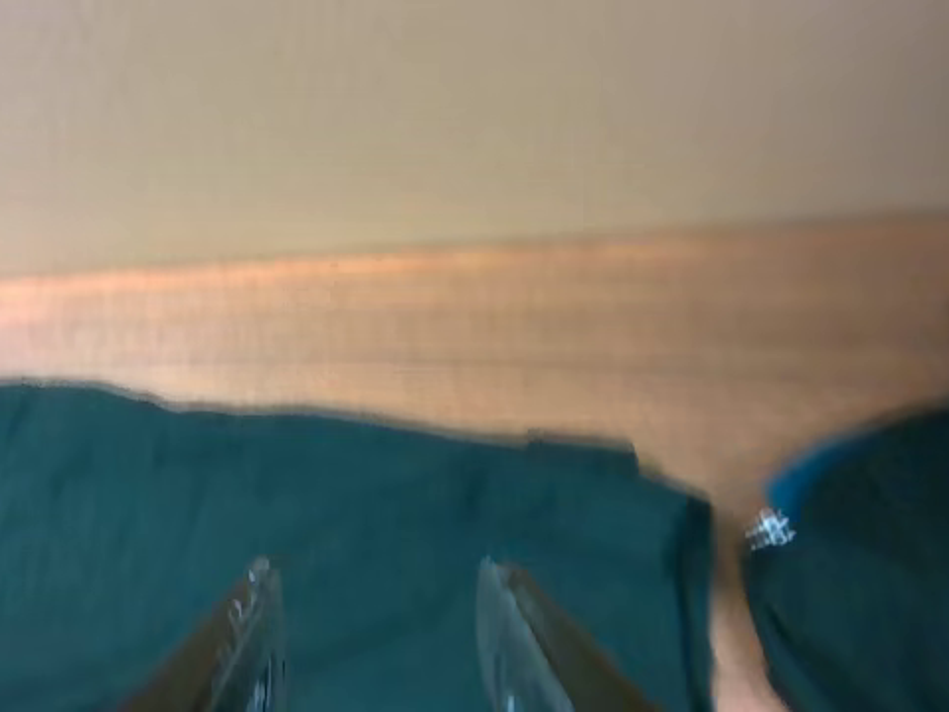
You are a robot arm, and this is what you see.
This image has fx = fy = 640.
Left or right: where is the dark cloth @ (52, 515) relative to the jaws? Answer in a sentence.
Relative to the gripper, the dark cloth @ (52, 515) is on the left.
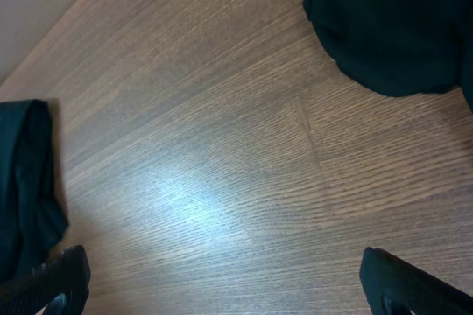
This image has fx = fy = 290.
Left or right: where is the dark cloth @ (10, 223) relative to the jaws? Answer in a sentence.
Relative to the gripper, the dark cloth @ (10, 223) is on the left.
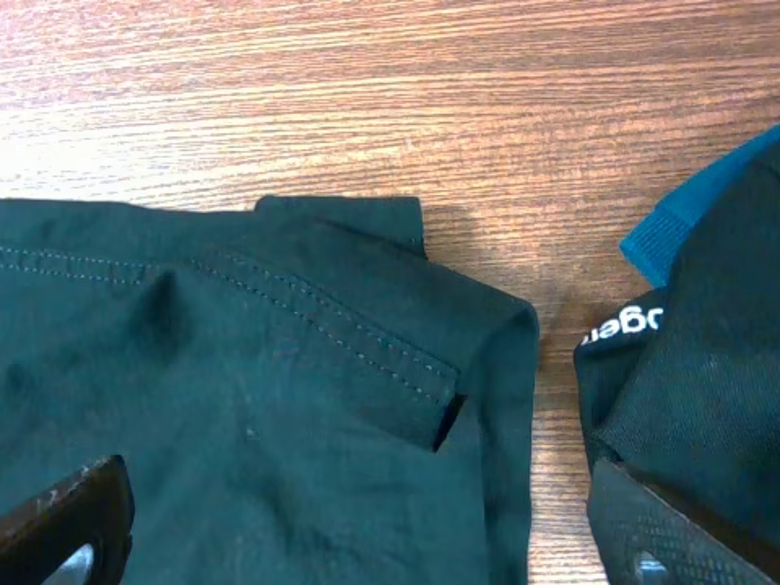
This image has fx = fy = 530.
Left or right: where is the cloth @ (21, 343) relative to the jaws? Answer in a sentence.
Relative to the gripper, the cloth @ (21, 343) is on the left.
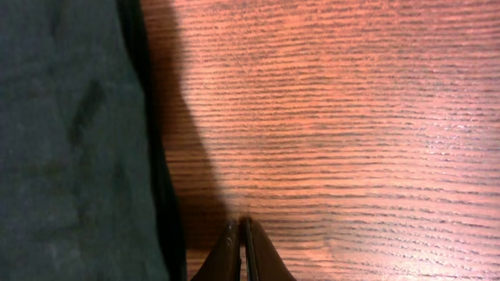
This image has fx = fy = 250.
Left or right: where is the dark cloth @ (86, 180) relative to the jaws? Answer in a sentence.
Relative to the gripper, the dark cloth @ (86, 180) is on the left.
